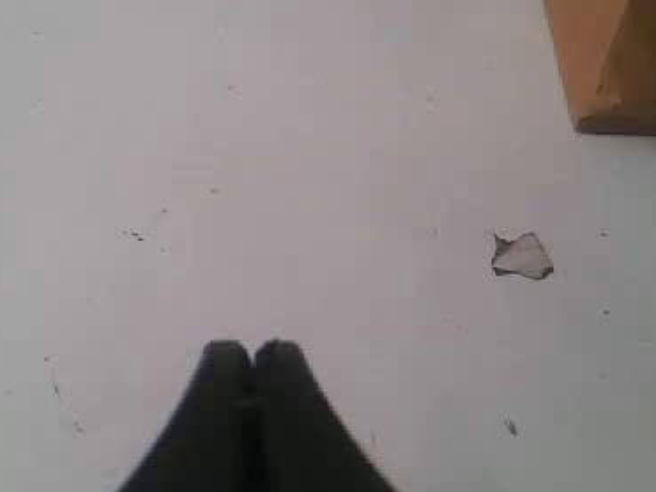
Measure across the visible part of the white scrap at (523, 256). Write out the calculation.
Real size ≈ 1.9 cm
Endpoints: (492, 256), (549, 256)
Size in pixels = 549 − 492 = 57 px
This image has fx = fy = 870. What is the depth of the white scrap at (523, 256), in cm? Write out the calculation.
Depth = focal length × real size ÷ size in pixels = 870 × 1.9 ÷ 57 = 29.0 cm
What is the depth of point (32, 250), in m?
0.319
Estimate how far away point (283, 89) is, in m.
0.387
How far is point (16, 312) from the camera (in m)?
0.296
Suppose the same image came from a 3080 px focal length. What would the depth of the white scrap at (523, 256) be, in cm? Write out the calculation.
Depth = focal length × real size ÷ size in pixels = 3080 × 1.9 ÷ 57 = 102.7 cm
